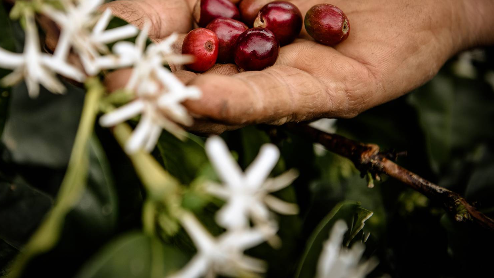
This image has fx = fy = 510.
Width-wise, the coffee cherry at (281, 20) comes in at 0.5 inches.
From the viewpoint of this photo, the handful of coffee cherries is 6.7 inches away.
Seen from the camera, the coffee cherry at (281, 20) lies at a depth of 7.4 inches.
